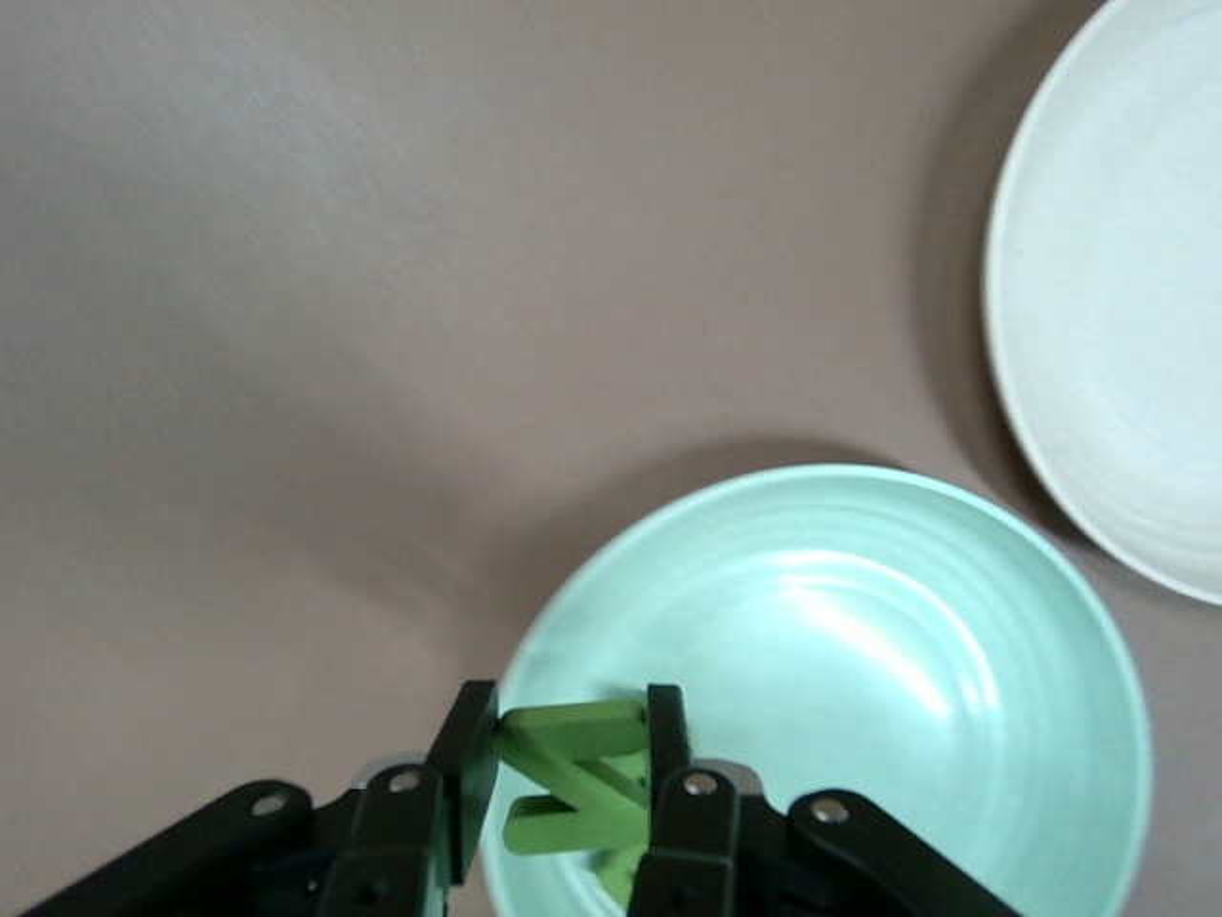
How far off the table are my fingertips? 0.069 m.
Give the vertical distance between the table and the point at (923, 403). 0.000 m.
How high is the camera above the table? 0.228 m.
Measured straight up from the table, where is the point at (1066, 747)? 0.016 m.
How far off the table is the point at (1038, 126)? 0.020 m.
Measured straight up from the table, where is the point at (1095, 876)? 0.025 m.
